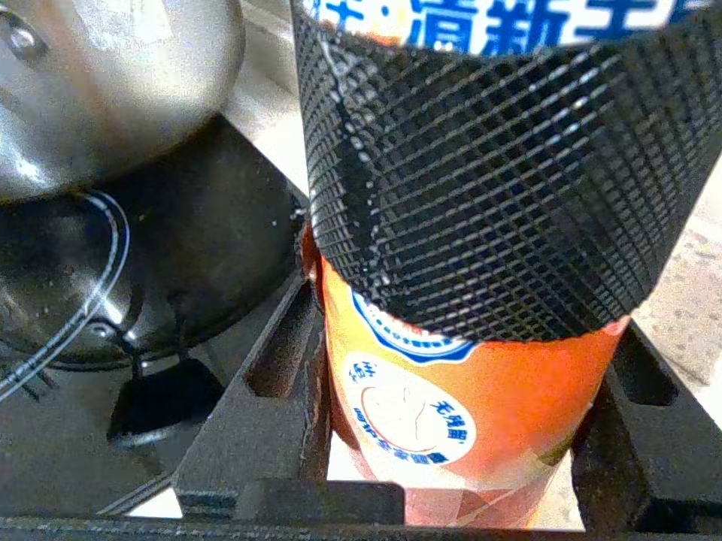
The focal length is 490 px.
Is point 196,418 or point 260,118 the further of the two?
point 260,118

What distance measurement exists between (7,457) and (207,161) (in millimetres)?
181

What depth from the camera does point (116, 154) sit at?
0.274m

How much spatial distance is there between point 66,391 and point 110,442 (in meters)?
0.031

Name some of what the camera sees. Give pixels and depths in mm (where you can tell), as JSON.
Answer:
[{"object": "orange detergent bottle", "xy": [487, 421]}, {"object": "steel pot", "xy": [67, 90], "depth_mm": 240}, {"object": "black hob", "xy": [67, 300], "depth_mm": 222}]

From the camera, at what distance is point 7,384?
190mm

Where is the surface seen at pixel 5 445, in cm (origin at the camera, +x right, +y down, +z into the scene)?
(-12.2, 6.0, 17.6)

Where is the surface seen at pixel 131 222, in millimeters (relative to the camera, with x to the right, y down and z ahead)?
(-117, -25, 260)

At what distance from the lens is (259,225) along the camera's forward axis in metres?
0.249

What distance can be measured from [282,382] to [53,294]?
18.4 centimetres

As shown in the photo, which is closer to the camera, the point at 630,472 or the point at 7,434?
the point at 630,472

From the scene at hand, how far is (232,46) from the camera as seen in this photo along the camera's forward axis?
0.320 m

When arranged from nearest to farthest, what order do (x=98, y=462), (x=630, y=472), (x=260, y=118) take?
(x=630, y=472) < (x=98, y=462) < (x=260, y=118)

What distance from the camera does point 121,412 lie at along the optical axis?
0.182 metres

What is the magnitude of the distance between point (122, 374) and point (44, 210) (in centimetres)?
13.3

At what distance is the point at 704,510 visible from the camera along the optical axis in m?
0.063

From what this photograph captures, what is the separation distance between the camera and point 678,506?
63mm

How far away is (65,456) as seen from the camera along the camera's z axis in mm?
172
